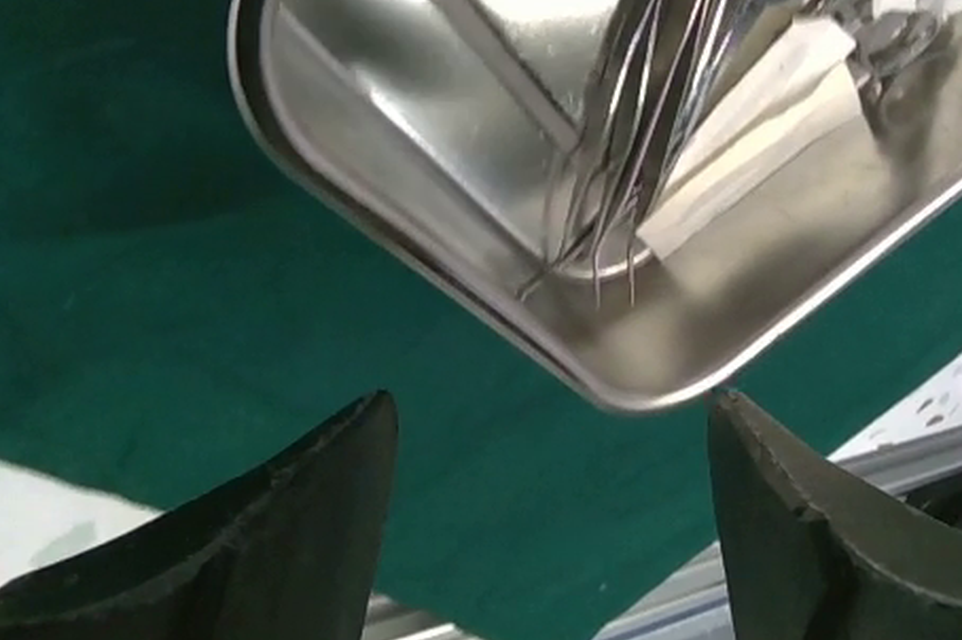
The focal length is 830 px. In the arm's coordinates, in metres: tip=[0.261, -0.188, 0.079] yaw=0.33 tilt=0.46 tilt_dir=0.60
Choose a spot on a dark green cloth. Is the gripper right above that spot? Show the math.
Dark green cloth: pixel (140, 310)
Going straight down, the gripper lands at: (497, 301)
Gap right in the image ~ -0.068 m
Gap up in the image ~ -0.011 m
Image right, in the arm's axes = (cos(yaw), sin(yaw)) = (cos(0.33), sin(0.33)) = (0.946, 0.324)
Image up, in the arm's axes = (-sin(yaw), cos(yaw)) = (-0.324, 0.946)
Move = gap right * image right + gap up * image up = -0.068 * (0.946, 0.324) + (-0.011) * (-0.324, 0.946) = (-0.061, -0.032) m
New position = tip + move = (0.261, -0.188) + (-0.061, -0.032) = (0.200, -0.220) m
Distance to move = sqrt((-0.061)**2 + (-0.032)**2) = 0.069 m
Lined up (within 0.02 m)? 0.069 >= 0.02, so no
